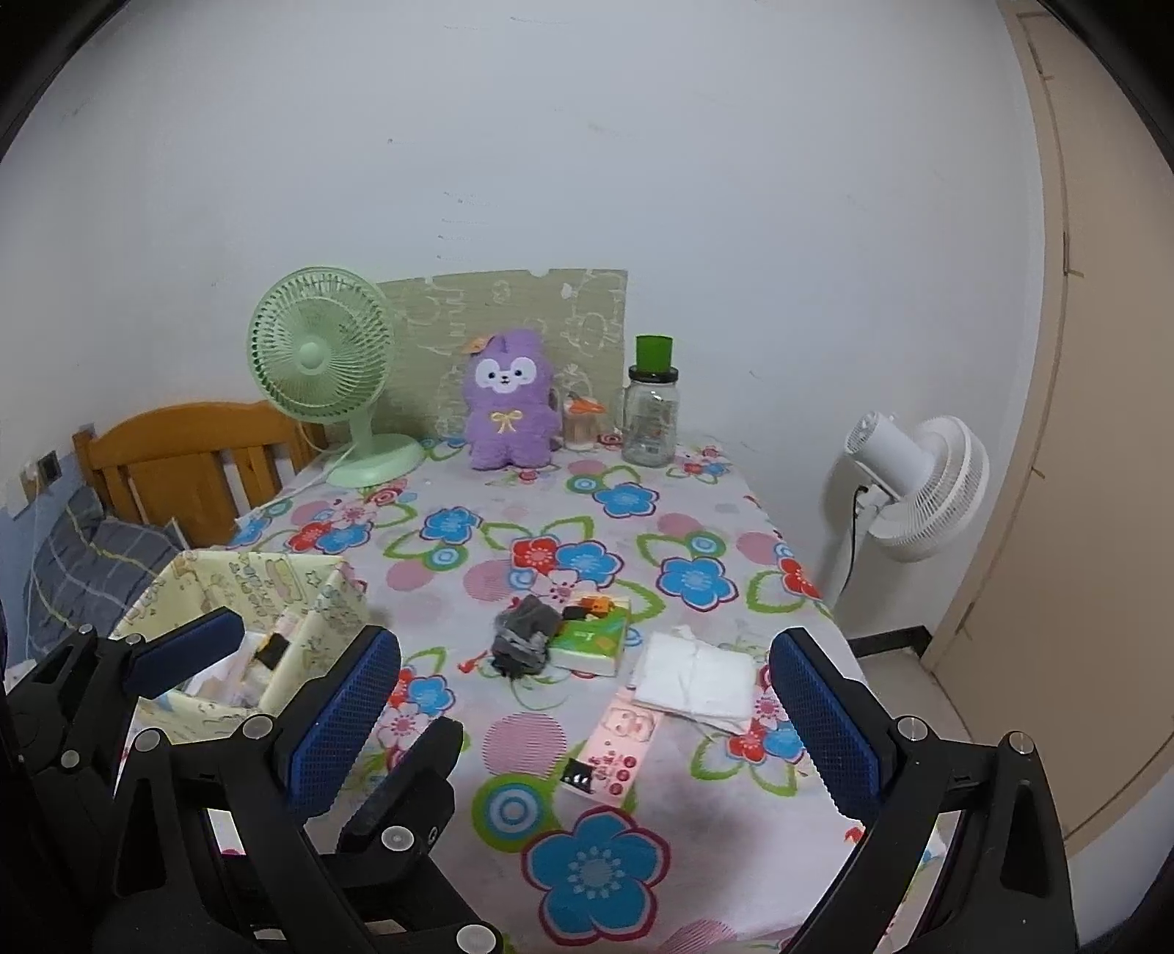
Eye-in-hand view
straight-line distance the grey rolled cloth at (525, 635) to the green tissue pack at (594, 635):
5 centimeters
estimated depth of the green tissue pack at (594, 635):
34 centimeters
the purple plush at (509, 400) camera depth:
63 centimeters
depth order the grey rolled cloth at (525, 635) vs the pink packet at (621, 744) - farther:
the grey rolled cloth
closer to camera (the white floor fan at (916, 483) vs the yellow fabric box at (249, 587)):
the yellow fabric box
